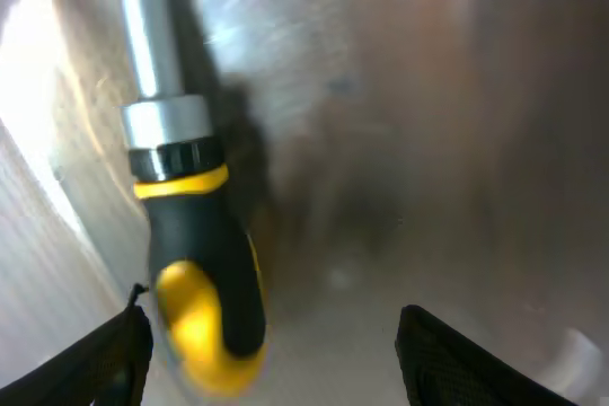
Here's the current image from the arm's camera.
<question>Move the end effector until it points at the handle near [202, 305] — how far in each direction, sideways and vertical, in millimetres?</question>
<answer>17 mm left, 9 mm up</answer>
